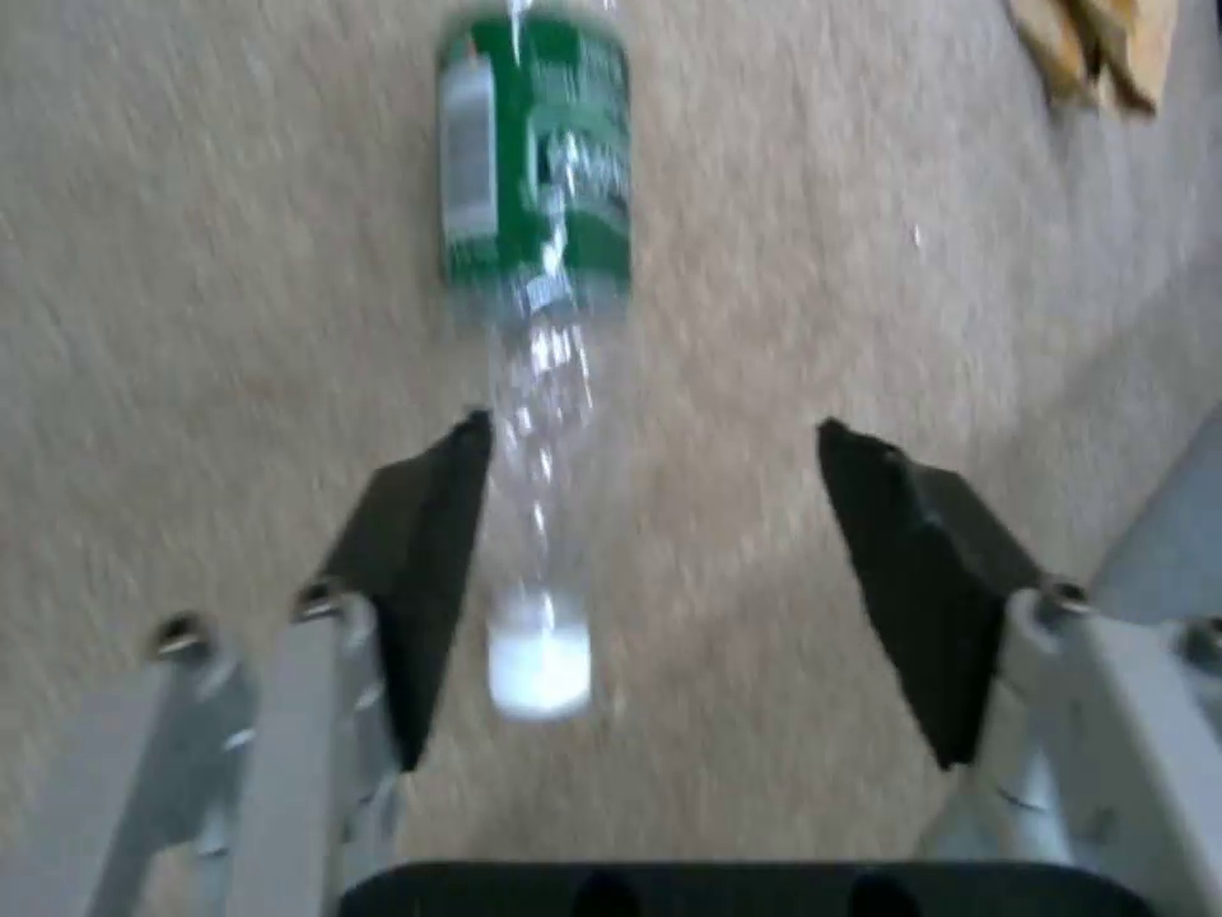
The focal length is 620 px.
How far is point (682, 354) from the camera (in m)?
0.258
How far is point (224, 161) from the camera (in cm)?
17.2
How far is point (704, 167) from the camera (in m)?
0.269
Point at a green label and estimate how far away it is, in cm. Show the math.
Location: (532, 87)
Edges: (441, 150), (629, 150)
Size in the image = 629 - 441 = 188 px
Real size ≈ 5.3 cm
Distance = focal length × real size / size in the image = 620 × 5.3 / 188 = 17.5 cm
